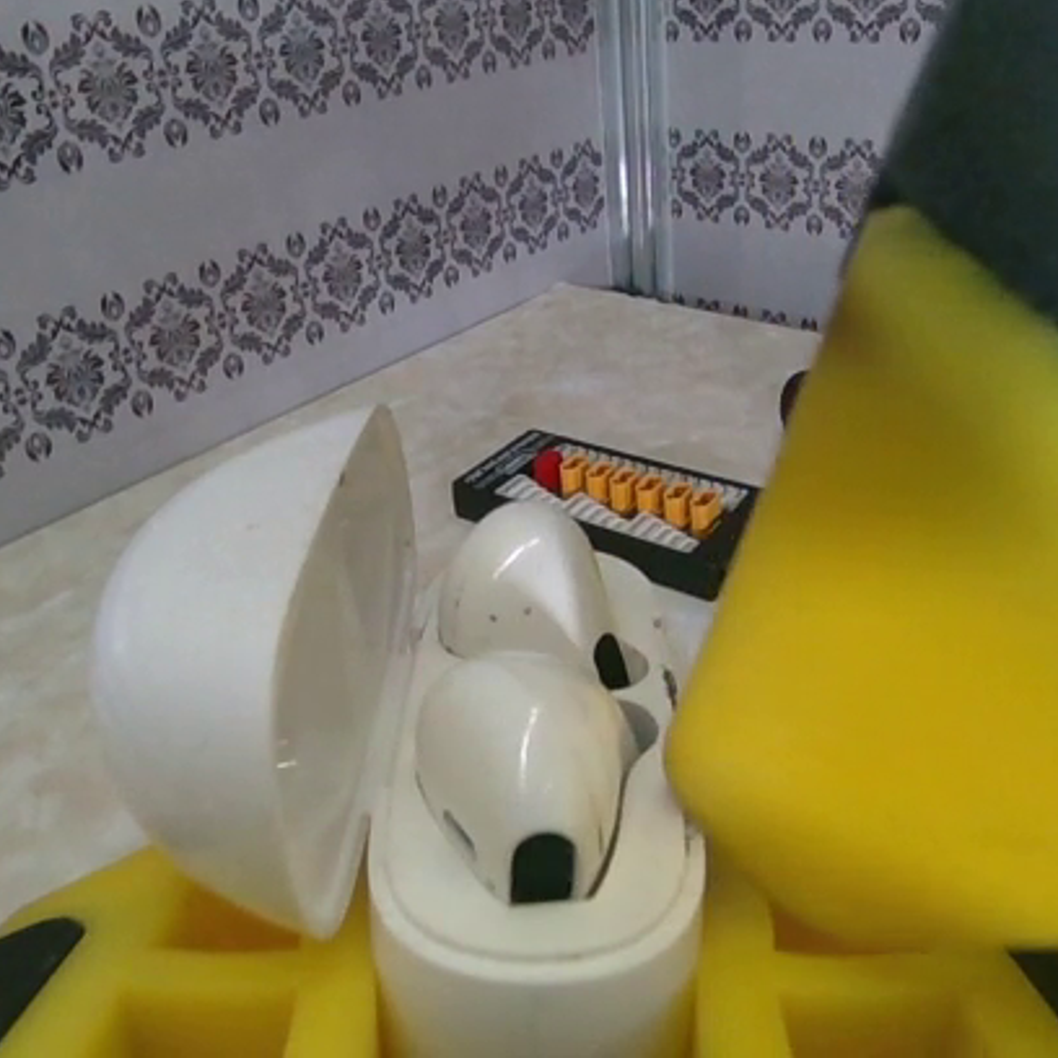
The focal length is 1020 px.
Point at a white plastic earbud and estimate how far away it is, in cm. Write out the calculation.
Location: (527, 748)
Edge pixels: (489, 889), (547, 657)
Span in the image = √((547 - 489)² + (889 - 657)²) = 239 px
Physical span ≈ 1.5 cm
Distance from the camera = focal length · physical span / span in the image = 1020 · 1.5 / 239 = 6.4 cm
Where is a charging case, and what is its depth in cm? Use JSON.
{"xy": [268, 662], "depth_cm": 5.4}
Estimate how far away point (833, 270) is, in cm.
74.4
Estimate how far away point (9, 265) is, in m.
0.490
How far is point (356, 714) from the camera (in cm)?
6.6
